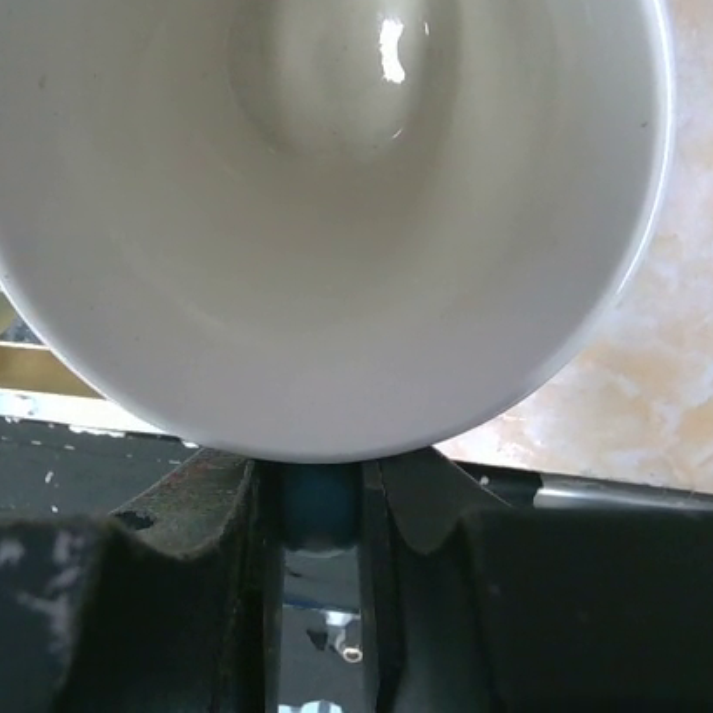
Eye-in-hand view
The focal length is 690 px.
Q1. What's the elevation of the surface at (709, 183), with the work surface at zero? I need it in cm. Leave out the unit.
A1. 0.0

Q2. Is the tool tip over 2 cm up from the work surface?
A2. yes

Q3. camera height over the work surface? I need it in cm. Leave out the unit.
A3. 17.9

